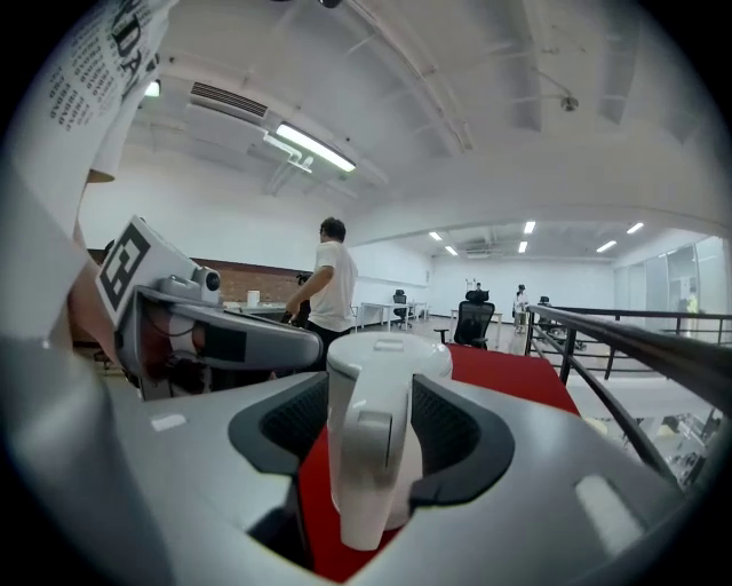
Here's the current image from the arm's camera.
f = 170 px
| estimated 3D distance, pixel (x=413, y=205) to pixel (x=268, y=275) | 9.0 ft |
| range to pixel (x=396, y=220) | 9.3 ft |
| distance from camera to pixel (x=413, y=205) | 8.6 ft |
| less depth (pixel (x=268, y=275) vs pixel (x=446, y=269)) | pixel (x=268, y=275) |
| Distance (pixel (x=256, y=152), pixel (x=446, y=269)) | 18.8 ft |
| depth reading for pixel (x=427, y=157) | 7.5 ft |
| pixel (x=256, y=152) distance from lens | 6.1 ft |
